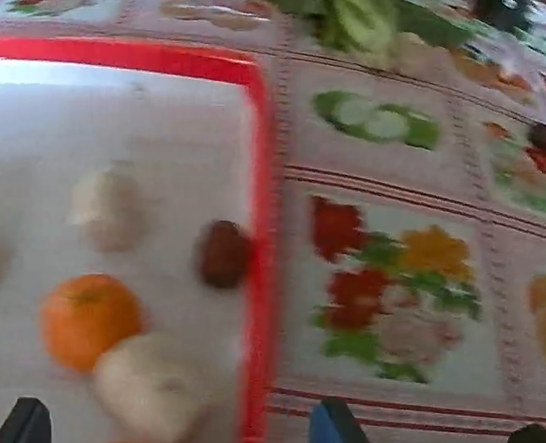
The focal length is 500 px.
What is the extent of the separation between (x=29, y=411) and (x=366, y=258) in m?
0.172

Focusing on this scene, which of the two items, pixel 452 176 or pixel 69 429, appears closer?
pixel 69 429

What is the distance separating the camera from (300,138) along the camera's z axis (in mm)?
280

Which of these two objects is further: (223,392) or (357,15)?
(357,15)

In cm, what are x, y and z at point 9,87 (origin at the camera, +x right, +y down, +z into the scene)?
(-15.5, -8.5, 26.3)

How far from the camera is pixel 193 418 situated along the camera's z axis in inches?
5.52

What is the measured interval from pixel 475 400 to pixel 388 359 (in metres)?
0.046

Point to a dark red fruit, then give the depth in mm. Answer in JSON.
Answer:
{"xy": [223, 255], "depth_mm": 197}

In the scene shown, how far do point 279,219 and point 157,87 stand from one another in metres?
0.113

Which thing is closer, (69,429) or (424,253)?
(69,429)

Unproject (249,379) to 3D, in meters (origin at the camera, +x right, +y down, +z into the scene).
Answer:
(-0.007, 0.054, 0.166)

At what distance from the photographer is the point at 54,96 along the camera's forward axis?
26.4 centimetres

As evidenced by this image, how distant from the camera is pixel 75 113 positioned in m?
0.258

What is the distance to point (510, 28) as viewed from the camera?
48.6cm

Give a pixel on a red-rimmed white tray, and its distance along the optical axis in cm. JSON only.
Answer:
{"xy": [185, 151], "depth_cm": 25.3}

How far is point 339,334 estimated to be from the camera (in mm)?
204

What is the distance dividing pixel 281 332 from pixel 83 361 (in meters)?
0.081

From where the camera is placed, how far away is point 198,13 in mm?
362

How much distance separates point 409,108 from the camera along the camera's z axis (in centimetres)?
32.4
